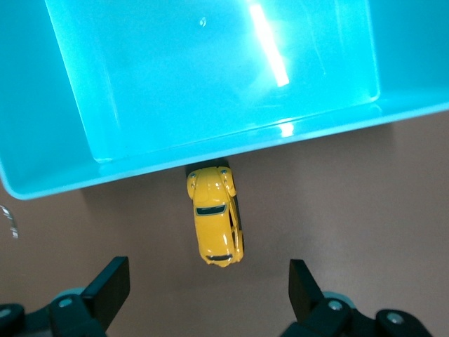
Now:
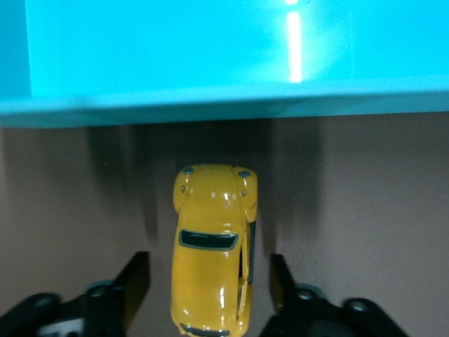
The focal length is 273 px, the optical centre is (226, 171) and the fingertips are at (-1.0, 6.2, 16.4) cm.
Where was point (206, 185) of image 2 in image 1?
[204, 181]
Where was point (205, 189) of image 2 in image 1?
[204, 183]
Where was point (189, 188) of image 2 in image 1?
[195, 184]
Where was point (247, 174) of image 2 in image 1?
[225, 171]
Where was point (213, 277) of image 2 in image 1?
[218, 229]
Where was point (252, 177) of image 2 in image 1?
[229, 172]
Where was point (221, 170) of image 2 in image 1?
[210, 171]
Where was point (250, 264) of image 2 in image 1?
[237, 218]
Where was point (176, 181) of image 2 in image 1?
[187, 182]
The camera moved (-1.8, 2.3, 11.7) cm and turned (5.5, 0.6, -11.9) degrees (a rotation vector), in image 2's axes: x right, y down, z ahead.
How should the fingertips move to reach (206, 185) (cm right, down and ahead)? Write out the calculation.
Same point in image 1: (204, 181)
Lens distortion: small
Corrected for the turn = (204, 181) rotated by (-5.5, -0.6, 11.9) degrees = (197, 202)
Parallax in y = 202 − 185 = 17 px
Pixels from centre = 202 − 171 = 31 px
Depth = (focal length × move down − pixels from centre × move ahead) / parallax = (273 × 2.3 − 31 × 11.7) / 17 = (627.9 − 362.7) / 17 = 265.2 / 17 = 15.6 cm
Right of the camera = (x − centre x) × depth / focal length = (206 − 226) × 15.6 / 273 = -1.1 cm
Down from the camera = (y − centre y) × depth / focal length = (185 − 171) × 15.6 / 273 = 0.8 cm
From the fingertips = (right, down, depth) − fingertips = (-1.1, 0.8, 15.6) − (-1.0, 6.2, 16.4) = (-0.1, -5.4, -0.8) cm
Is that point where the fingertips would close? no
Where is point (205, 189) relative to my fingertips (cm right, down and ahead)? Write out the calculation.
Same point in image 1: (204, 183)
Lens distortion: small, but the shift is too small to rely on once the turn is undone
Depth ≈ 14.7 cm
Right of the camera = (x − centre x) × depth / focal length = (205 − 226) × 14.7 / 273 = -1.1 cm
Down from the camera = (y − centre y) × depth / focal length = (189 − 171) × 14.7 / 273 = 1.0 cm
From the fingertips = (right, down, depth) − fingertips = (-1.1, 1.0, 14.7) − (-1.0, 6.2, 16.4) = (-0.1, -5.2, -1.7) cm
Is that point where the fingertips would close? no
